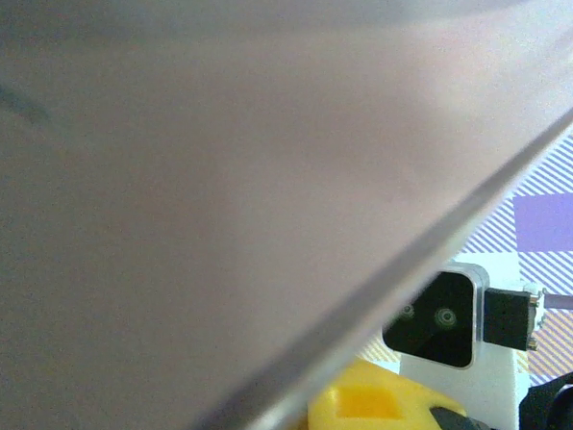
Determine the distance from point [472, 410] to point [460, 352]. I need it in inches.

Roughly 1.0in.

I need to know: is point [549, 277] over 13in from the camera?

Yep.

Work out how far point [423, 350] is from the camera's viewpoint. I need it in inches.

Roughly 6.6in.

Does point [446, 367] sit beyond the 5in mark from the camera?

Yep.

Depth of point [484, 292] from the viewer? I need it in inches.

Roughly 6.2in.

How far is point [423, 350] from point [484, 292]? I need it in inches.

Roughly 1.4in.

Need depth of point [474, 355] from the camera. I need it in inches.

Roughly 6.1in.

